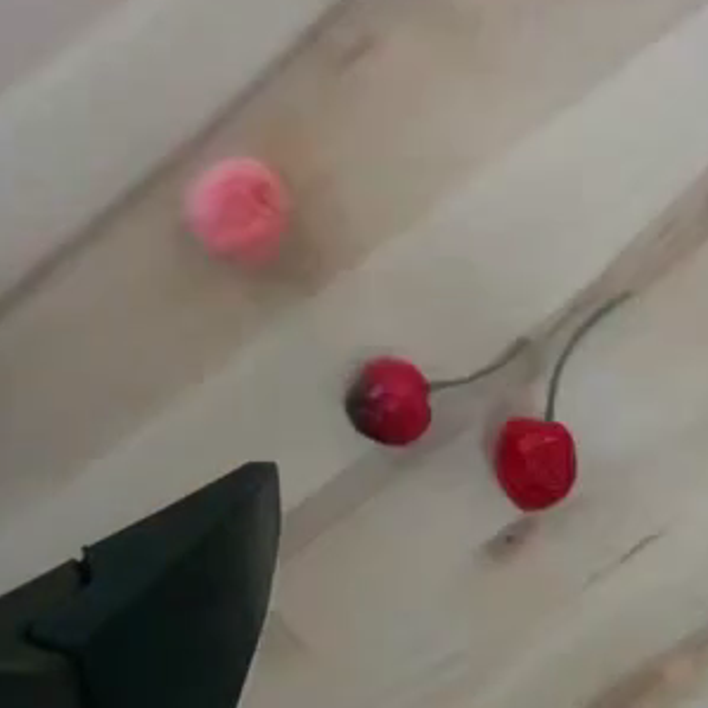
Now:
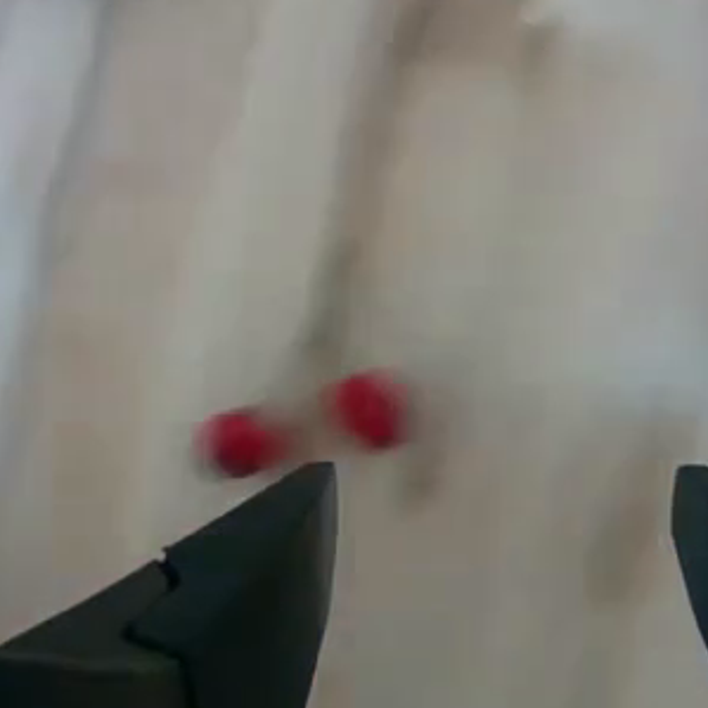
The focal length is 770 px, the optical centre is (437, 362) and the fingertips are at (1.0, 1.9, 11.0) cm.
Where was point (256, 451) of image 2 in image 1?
[404, 425]
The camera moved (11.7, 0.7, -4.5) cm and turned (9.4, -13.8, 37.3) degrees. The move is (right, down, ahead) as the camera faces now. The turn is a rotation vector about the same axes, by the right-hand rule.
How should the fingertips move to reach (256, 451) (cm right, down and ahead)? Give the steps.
In image 1: (404, 425)
Lens distortion: small
With the camera's turn undone = (404, 425) rotated by (-9.4, 13.8, -37.3) degrees = (670, 497)
Shift in x = 670 - 256 = 414 px
Pixels from centre = 670 - 437 = 233 px
Depth = (focal length * move right - pixels from centre * move ahead) / shift = (770 * 11.7 - 233 * (-4.5)) / 414 = (9009 - (-1048.5)) / 414 = 10057.5 / 414 = 24.3 cm
Right of the camera = (x - centre x) * depth / focal length = (256 - 437) * 24.3 / 770 = -5.7 cm
Down from the camera = (y - centre y) * depth / focal length = (451 - 362) * 24.3 / 770 = 2.8 cm
Offset = (right, down, depth) - fingertips = (-5.7, 2.8, 24.3) - (1.0, 1.9, 11.0) = (-6.7, 0.9, 13.3) cm
Between the fingers? no
